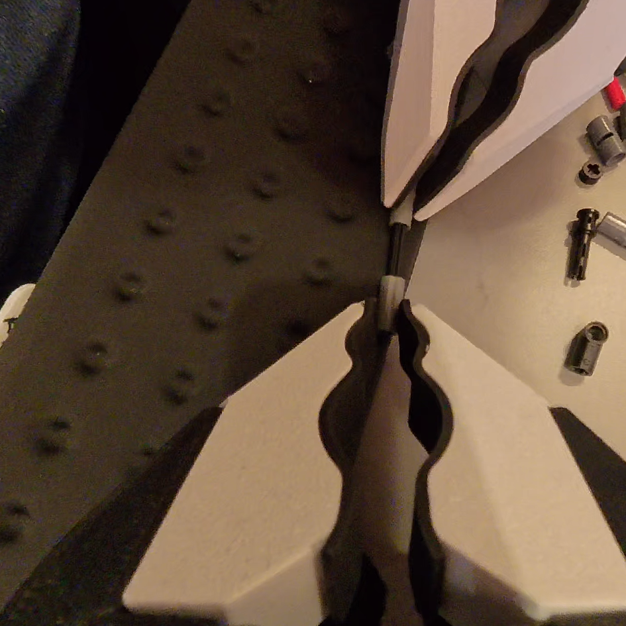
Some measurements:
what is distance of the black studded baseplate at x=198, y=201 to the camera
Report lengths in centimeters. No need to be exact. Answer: around 17 cm
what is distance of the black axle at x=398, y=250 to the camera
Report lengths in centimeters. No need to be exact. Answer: around 16 cm
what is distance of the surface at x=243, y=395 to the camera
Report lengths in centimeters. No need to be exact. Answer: around 10 cm
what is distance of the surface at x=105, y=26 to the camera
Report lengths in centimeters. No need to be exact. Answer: around 29 cm
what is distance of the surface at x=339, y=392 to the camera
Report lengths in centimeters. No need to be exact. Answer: around 10 cm
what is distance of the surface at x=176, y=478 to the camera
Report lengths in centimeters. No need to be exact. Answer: around 8 cm
